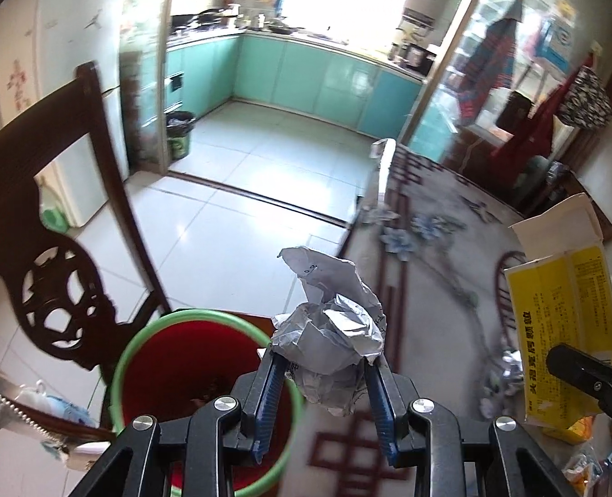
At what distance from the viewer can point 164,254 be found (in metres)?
1.185

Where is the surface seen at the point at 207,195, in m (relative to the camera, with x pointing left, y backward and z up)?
(0.554, -1.500, 0.304)

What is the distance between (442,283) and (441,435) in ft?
1.181

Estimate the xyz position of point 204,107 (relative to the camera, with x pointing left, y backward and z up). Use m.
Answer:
(0.888, -2.116, 1.243)

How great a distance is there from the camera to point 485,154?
3.276 ft

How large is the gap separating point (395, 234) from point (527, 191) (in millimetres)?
1146

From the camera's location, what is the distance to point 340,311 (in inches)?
4.43

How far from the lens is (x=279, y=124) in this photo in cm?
230.6

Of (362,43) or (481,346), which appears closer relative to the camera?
(481,346)

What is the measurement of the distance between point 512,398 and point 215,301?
3.464 feet

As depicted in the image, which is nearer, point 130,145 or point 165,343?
point 165,343

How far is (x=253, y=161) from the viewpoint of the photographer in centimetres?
181.8

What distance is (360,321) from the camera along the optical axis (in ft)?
0.351

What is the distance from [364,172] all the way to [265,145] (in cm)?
75.9

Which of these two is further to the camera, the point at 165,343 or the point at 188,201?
the point at 188,201

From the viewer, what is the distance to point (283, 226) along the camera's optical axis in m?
1.462

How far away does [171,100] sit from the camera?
1615mm
